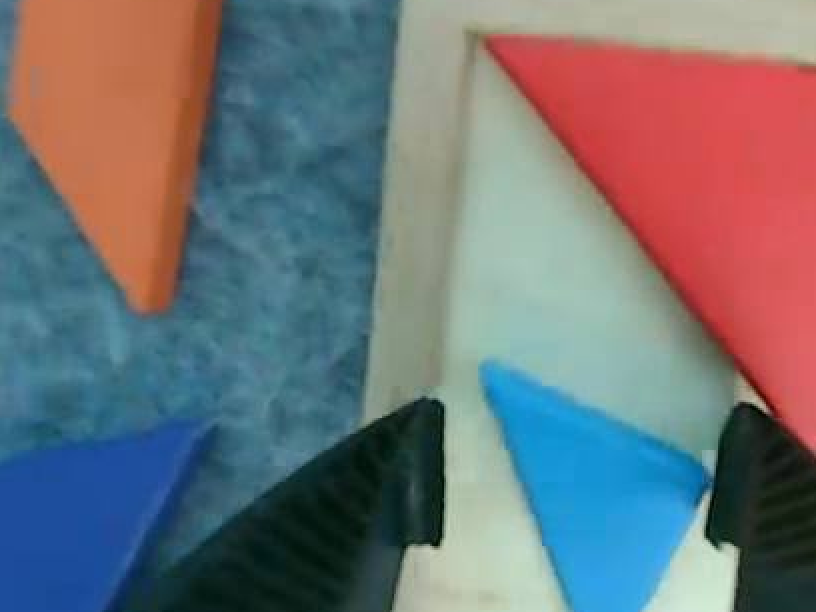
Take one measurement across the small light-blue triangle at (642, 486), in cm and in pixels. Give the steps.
True size ≈ 2.4 cm
Opposite edges: (538, 526), (701, 464)
Size in the image = √((701 - 538)² + (526 - 464)²) = 174 px
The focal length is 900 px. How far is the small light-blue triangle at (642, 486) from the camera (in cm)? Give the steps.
Distance = focal length × true size / size in the image = 900 × 2.4 / 174 = 12.4 cm
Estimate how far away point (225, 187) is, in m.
0.13
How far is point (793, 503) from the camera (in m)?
0.10
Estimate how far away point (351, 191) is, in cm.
13.2
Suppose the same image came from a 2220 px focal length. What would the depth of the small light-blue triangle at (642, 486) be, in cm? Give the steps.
Distance = focal length × true size / size in the image = 2220 × 2.4 / 174 = 30.6 cm
